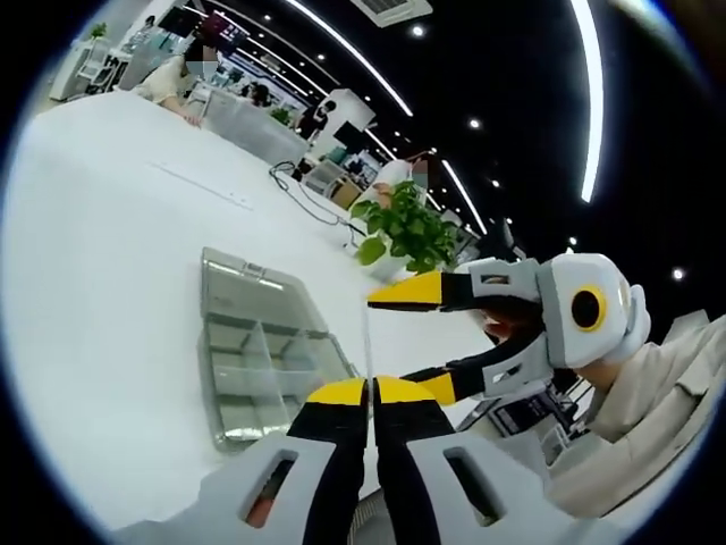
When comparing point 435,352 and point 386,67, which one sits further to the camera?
point 386,67

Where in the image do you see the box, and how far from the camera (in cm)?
(244,341), 21.7 cm

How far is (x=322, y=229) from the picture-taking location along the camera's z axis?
766 millimetres

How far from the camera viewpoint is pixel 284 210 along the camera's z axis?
0.650 m

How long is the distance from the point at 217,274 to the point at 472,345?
42.64 inches

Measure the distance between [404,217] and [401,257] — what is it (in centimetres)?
12.2

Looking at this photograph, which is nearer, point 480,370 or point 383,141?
point 480,370

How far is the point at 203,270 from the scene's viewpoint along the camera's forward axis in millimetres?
225

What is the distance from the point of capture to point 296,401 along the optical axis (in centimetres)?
22.1

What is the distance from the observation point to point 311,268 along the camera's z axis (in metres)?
0.502

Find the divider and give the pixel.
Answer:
[366,341]

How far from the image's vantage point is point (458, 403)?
0.470 metres

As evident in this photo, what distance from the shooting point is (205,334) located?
6.25 inches

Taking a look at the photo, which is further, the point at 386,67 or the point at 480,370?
the point at 386,67

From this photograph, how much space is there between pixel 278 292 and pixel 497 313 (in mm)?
266

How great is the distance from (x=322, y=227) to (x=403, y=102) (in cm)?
452.3

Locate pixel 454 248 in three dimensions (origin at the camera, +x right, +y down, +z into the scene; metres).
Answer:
(0.281, -0.078, 0.752)

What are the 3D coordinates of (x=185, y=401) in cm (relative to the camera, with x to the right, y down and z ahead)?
(-15.1, 10.7, 13.1)

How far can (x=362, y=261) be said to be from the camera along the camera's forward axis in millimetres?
707
